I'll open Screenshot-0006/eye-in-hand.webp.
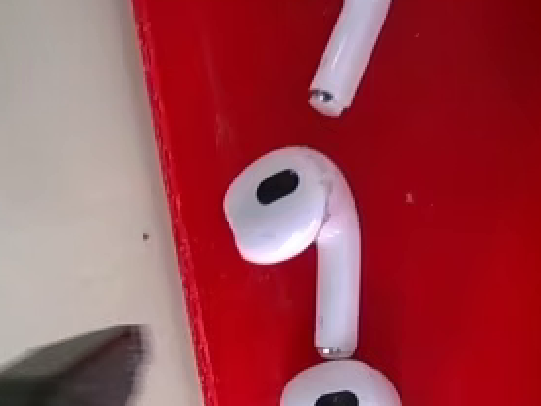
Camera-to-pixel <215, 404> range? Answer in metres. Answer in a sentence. The depth is 0.123 m.
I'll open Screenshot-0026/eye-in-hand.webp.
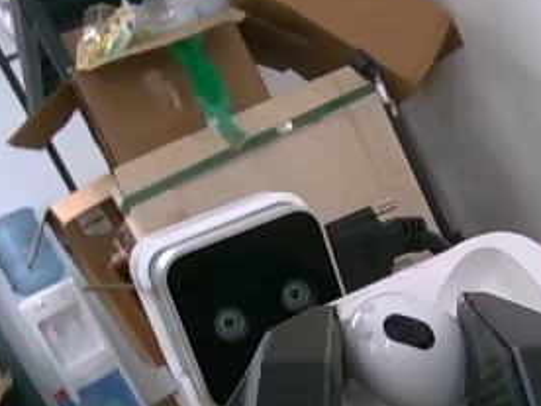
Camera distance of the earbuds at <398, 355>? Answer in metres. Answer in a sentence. It's about 0.089 m away.
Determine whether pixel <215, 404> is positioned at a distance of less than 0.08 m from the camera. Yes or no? no
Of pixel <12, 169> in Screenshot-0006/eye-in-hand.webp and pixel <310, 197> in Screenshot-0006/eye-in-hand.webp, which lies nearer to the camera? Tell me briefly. Pixel <310, 197> in Screenshot-0006/eye-in-hand.webp, by the look of it.
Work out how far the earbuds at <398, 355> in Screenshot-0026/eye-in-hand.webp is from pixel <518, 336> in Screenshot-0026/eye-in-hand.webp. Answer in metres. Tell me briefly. 0.017 m
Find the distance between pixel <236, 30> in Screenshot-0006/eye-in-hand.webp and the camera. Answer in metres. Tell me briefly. Approximately 0.124 m.
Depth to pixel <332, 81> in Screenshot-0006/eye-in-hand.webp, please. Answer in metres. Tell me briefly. About 0.119 m.
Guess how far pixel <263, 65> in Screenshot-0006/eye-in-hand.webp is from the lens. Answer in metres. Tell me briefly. Approximately 0.124 m.
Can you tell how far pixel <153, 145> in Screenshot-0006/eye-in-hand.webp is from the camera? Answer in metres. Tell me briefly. Estimated at 0.133 m.
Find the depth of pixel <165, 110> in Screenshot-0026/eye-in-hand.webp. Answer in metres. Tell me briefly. About 1.052 m.
